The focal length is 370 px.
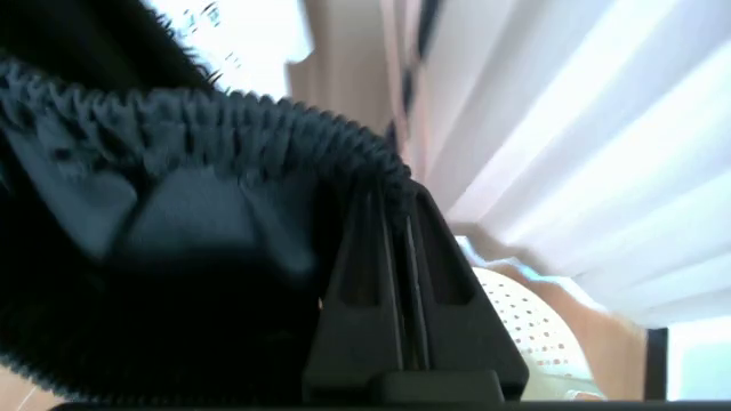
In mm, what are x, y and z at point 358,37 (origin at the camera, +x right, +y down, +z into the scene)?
(-7, -338, 751)

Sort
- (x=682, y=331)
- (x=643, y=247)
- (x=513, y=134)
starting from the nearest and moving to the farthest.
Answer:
(x=513, y=134) → (x=643, y=247) → (x=682, y=331)

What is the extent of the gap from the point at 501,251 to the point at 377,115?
65.0 centimetres

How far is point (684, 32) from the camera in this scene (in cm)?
50.4

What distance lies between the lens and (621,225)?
2.939 ft

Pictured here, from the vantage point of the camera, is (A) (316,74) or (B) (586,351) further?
(B) (586,351)

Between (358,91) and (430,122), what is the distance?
189mm

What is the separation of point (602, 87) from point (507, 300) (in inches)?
24.45

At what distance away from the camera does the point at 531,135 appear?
2.518ft

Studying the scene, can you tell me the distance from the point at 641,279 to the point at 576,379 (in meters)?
0.391

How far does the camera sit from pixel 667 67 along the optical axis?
54.8 cm

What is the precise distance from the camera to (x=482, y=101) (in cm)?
77.3

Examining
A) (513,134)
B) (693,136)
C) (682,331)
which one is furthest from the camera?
(682,331)

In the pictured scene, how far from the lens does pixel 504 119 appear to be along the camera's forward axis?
76.2cm

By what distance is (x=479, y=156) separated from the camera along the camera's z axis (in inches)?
35.22

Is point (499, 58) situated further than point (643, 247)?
No

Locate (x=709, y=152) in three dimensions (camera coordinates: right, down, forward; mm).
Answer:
(599, -89, 634)

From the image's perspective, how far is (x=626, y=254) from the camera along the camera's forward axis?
3.238ft

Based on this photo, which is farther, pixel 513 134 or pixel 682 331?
pixel 682 331

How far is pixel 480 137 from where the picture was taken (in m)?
0.847

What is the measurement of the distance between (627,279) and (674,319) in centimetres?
25.3

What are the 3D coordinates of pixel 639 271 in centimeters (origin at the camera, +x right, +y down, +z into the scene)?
(77.5, 18.6, 103.0)

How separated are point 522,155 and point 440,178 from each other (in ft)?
0.956
